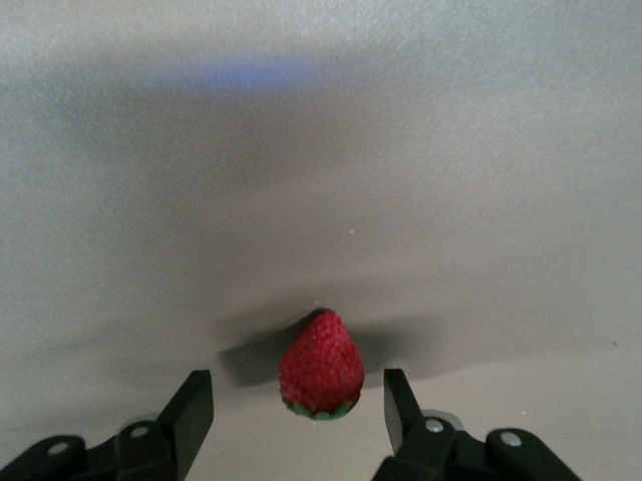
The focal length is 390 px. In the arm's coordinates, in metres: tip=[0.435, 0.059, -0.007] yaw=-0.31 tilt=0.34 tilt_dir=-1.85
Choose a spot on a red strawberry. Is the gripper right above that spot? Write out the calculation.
Red strawberry: pixel (322, 375)
Going straight down, the gripper lands at: (298, 380)
Offset right in the picture ≈ 0.010 m
Offset up in the picture ≈ 0.024 m
Picture right, in the arm's axes = (cos(yaw), sin(yaw)) = (cos(-0.31), sin(-0.31)) = (0.952, -0.305)
Picture up, in the arm's axes = (-sin(yaw), cos(yaw)) = (0.305, 0.952)
Move = offset right * picture right + offset up * picture up = 0.010 * (0.952, -0.305) + 0.024 * (0.305, 0.952) = (0.017, 0.020) m
Target = tip + move = (0.435, 0.059) + (0.017, 0.020) = (0.452, 0.079) m
Length of the move = sqrt(0.017^2 + 0.020^2) = 0.026 m
Lined up (within 0.02 m)? 0.026 >= 0.02, so no
